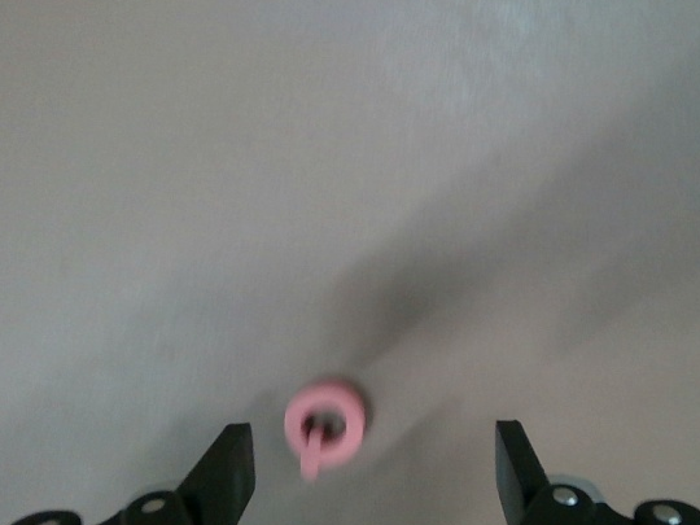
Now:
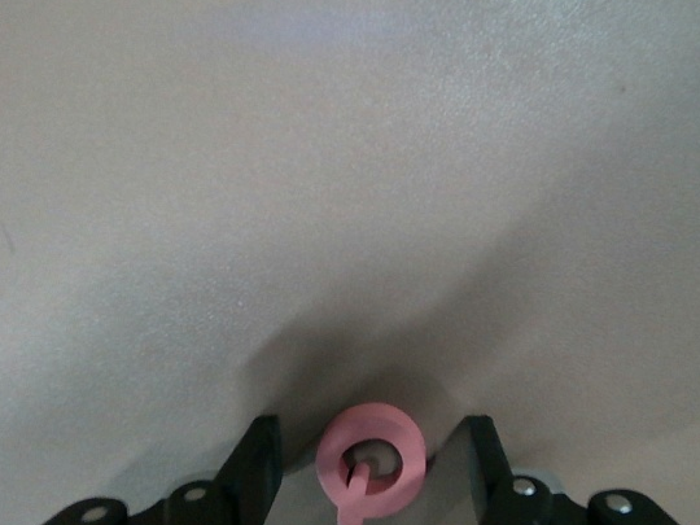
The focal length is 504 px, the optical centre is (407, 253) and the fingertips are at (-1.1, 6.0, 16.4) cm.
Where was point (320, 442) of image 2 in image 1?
[288, 411]
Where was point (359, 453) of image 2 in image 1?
[317, 420]
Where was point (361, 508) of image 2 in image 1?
[317, 462]
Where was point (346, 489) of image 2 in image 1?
[306, 447]
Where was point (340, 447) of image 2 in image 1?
[301, 414]
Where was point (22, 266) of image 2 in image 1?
[68, 289]
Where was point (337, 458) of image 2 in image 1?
[300, 422]
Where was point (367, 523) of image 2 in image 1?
[322, 473]
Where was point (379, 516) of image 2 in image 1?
[331, 467]
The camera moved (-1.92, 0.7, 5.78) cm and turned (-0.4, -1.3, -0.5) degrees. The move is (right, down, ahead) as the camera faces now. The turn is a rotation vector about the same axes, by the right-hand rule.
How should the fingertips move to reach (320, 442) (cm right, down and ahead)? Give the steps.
Same point in image 1: (288, 411)
Lens distortion: small
Corrected for the turn = (288, 411) rotated by (0.4, 1.3, 0.5) degrees = (299, 405)
Disparity in y = 405 - 442 = -37 px
Pixels from centre = 405 - 253 = 152 px
Depth = (focal length * move down - pixels from centre * move ahead) / disparity = (504 * 0.7 - 152 * 5.78) / (-37) = (352.8 - 878.56) / (-37) = -525.76 / (-37) = 14.2 cm
Right of the camera = (x - centre x) * depth / focal length = (320 - 407) * 14.2 / 504 = -2.5 cm
Down from the camera = (y - centre y) * depth / focal length = (442 - 253) * 14.2 / 504 = 5.3 cm
From the fingertips = (right, down, depth) - fingertips = (-2.5, 5.3, 14.2) - (-1.1, 6.0, 16.4) = (-1.4, -0.7, -2.2) cm
Between the fingers? yes
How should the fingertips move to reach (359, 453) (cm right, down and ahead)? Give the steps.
Same point in image 1: (317, 420)
Lens distortion: small
Corrected for the turn = (317, 420) rotated by (0.4, 1.3, 0.5) degrees = (328, 415)
Disparity in y = 415 - 453 = -38 px
Pixels from centre = 415 - 253 = 162 px
Depth = (focal length * move down - pixels from centre * move ahead) / disparity = (504 * 0.7 - 162 * 5.78) / (-38) = (352.8 - 936.36) / (-38) = -583.56 / (-38) = 15.4 cm
Right of the camera = (x - centre x) * depth / focal length = (359 - 407) * 15.4 / 504 = -1.5 cm
Down from the camera = (y - centre y) * depth / focal length = (453 - 253) * 15.4 / 504 = 6.1 cm
From the fingertips = (right, down, depth) - fingertips = (-1.5, 6.1, 15.4) - (-1.1, 6.0, 16.4) = (-0.4, 0.1, -1.0) cm
Between the fingers? yes
